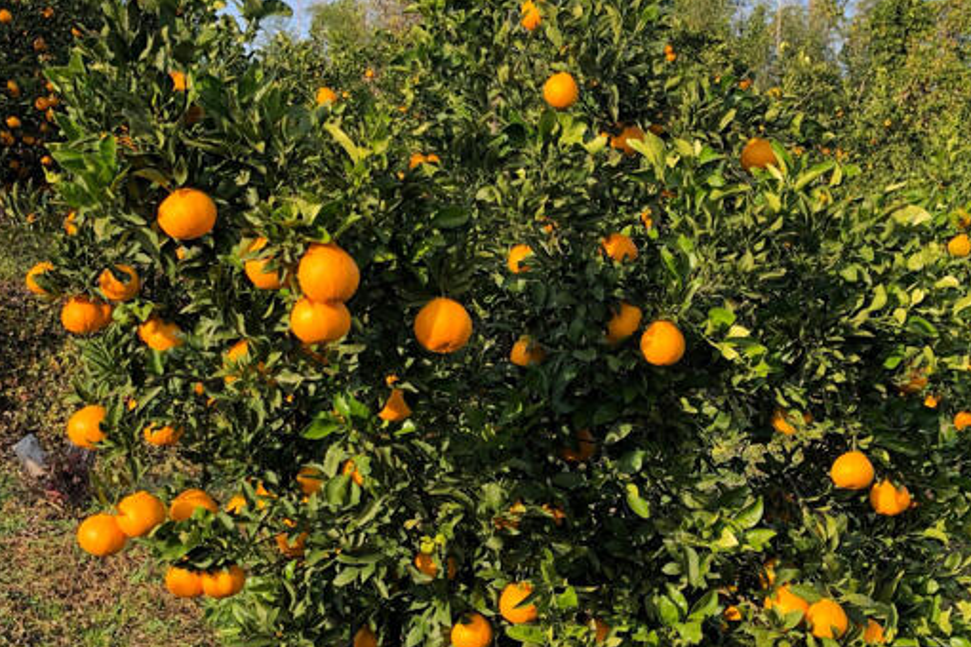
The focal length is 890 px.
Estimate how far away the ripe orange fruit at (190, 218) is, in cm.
157.7
